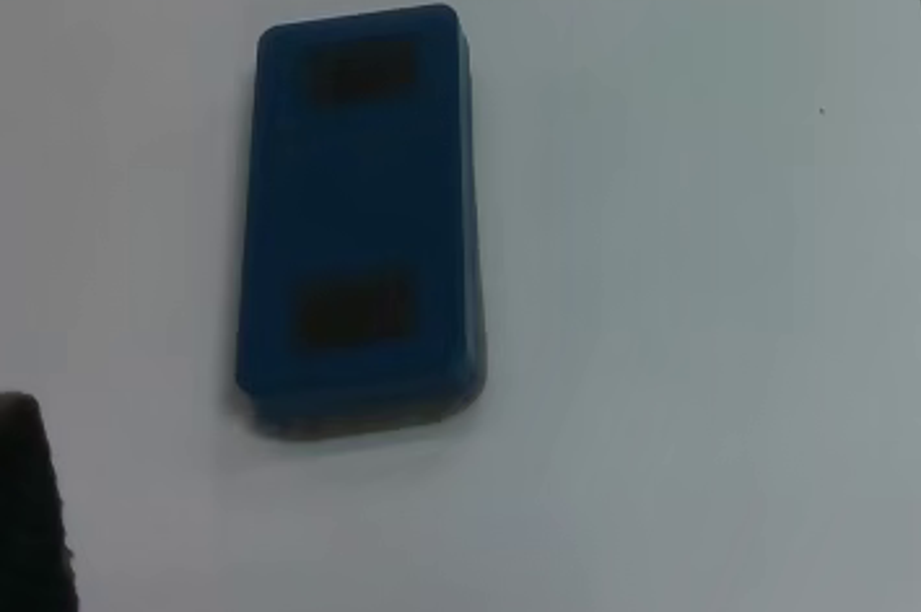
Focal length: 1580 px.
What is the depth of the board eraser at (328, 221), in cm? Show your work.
Real span ~ 5.6 cm
Endpoints: (244, 226), (472, 214)
Span in pixels = sqrt((472 - 244)**2 + (226 - 214)**2) = 228 px
Depth = focal length * real span / span in pixels = 1580 * 5.6 / 228 = 38.8 cm
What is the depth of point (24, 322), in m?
0.404
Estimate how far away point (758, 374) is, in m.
0.386
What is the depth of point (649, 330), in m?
0.395
